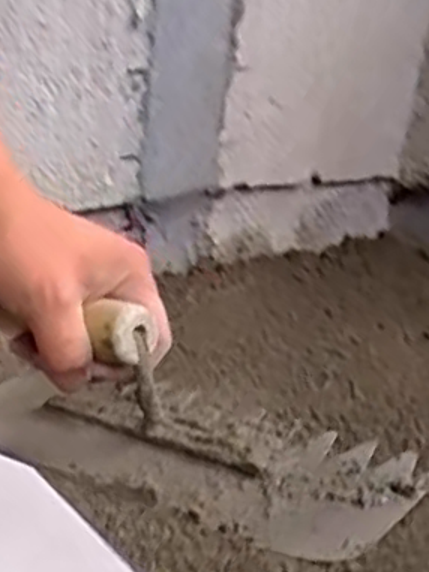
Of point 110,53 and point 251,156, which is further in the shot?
point 251,156

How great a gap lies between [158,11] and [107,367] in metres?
0.617

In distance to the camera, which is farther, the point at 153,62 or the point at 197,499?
the point at 153,62

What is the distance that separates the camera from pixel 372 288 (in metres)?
1.218

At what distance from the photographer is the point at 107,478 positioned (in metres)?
0.410

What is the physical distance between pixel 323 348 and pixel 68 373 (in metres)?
0.618

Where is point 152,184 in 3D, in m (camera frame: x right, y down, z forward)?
(-0.074, -0.119, 1.041)

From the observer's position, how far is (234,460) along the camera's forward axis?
0.406 metres

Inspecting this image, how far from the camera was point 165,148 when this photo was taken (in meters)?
1.035

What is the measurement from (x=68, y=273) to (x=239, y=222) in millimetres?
778

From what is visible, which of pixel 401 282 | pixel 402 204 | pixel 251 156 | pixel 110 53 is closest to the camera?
pixel 110 53

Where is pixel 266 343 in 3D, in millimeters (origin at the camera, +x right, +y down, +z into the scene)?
(61, 68, 1015)

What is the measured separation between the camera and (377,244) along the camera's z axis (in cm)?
138.2

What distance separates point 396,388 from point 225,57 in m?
0.430

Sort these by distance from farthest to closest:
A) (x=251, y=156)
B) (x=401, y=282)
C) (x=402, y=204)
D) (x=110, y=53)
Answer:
(x=402, y=204), (x=401, y=282), (x=251, y=156), (x=110, y=53)

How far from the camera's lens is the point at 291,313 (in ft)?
3.588

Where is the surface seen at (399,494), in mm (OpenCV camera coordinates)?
(80, 90, 365)

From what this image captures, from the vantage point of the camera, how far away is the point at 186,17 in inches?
38.73

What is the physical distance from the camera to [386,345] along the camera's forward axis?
1038 mm

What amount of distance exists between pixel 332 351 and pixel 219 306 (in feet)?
0.508

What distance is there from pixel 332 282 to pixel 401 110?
0.268 meters

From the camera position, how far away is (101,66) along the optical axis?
942mm

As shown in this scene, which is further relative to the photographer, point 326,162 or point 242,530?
point 326,162
